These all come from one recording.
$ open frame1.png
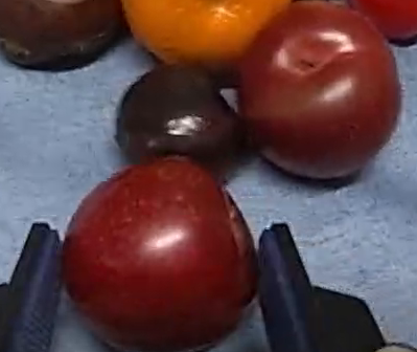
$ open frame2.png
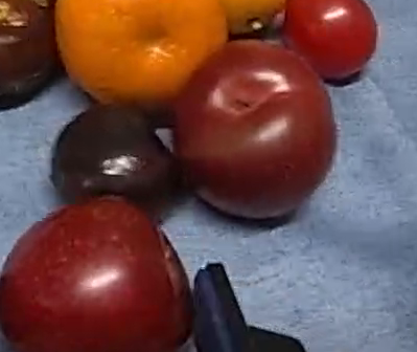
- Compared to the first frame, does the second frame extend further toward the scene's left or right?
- right
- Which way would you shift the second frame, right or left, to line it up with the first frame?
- right
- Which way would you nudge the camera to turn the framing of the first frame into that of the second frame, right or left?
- right
